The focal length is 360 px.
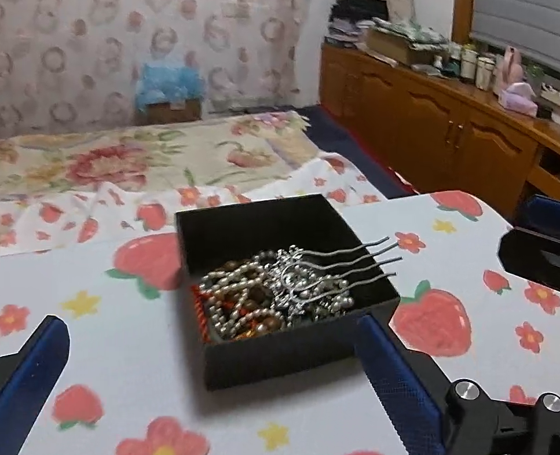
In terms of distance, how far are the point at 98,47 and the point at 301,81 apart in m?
1.27

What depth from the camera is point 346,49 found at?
1.93m

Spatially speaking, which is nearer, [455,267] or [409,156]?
[455,267]

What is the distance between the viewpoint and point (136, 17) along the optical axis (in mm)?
1569

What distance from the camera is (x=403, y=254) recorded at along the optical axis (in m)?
0.34

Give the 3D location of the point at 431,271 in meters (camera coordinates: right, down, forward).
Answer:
(0.150, 0.043, 0.325)

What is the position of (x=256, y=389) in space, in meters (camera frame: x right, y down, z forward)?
(-0.012, 0.106, 0.217)

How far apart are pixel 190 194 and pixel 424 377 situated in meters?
0.82

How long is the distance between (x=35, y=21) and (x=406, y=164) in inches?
81.29

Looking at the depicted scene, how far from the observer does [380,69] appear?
1.69 metres

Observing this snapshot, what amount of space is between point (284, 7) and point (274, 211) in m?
1.99

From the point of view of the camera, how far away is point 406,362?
8.8 cm

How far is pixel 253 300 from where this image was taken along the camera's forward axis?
247mm

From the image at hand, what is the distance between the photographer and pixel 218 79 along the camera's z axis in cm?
194.9

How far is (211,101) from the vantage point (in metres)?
2.01

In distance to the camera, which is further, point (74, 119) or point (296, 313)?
point (74, 119)

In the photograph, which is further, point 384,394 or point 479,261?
point 479,261
